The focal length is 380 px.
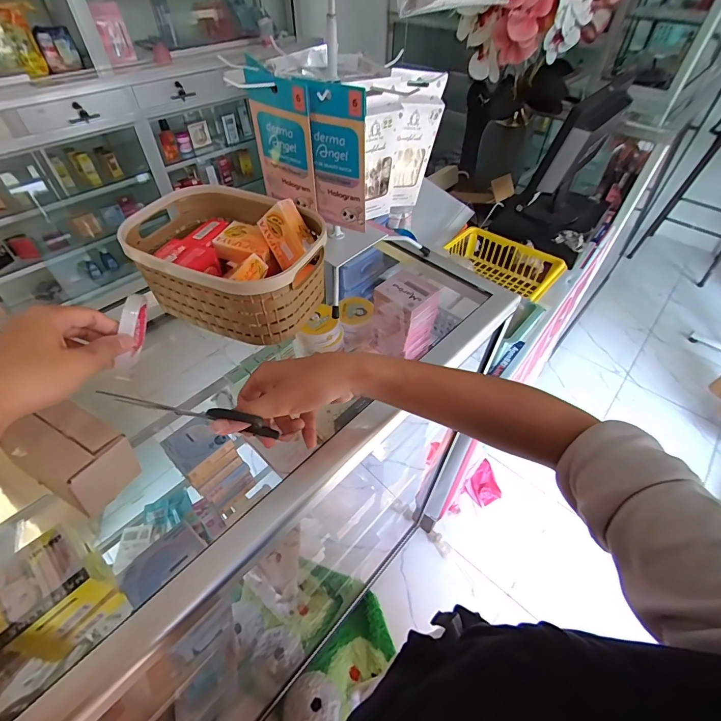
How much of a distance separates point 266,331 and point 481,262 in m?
0.717

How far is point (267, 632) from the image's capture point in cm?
105.9

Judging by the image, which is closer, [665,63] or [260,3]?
[665,63]

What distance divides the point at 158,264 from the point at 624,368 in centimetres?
203.6

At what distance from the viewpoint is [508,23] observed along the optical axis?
0.831m

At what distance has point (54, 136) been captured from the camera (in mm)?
1275

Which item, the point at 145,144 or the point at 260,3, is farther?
the point at 260,3

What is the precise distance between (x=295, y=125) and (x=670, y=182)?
7.040ft

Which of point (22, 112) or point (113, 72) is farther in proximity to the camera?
point (113, 72)

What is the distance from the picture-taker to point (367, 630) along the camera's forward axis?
1075 millimetres

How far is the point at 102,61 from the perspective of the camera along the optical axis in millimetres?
1375

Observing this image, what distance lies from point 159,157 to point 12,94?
1.442ft

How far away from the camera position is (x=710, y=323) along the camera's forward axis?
6.742 feet

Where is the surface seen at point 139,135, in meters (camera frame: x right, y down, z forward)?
(-0.840, -0.854, 1.433)

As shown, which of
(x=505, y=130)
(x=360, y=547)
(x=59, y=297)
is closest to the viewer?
(x=505, y=130)

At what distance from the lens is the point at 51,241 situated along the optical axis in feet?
4.725

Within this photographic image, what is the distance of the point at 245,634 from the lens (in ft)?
3.452

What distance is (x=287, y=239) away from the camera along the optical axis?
446 mm

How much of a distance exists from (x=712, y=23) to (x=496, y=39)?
1.751 feet

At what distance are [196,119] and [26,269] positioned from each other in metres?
0.908

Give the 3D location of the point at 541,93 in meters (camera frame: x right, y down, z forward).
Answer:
(0.493, -0.727, 1.028)

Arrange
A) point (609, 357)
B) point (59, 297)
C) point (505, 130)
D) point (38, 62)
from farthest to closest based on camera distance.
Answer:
point (609, 357) → point (59, 297) → point (38, 62) → point (505, 130)

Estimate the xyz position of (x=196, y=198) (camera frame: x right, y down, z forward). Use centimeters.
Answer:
(-20.3, -20.0, 46.8)
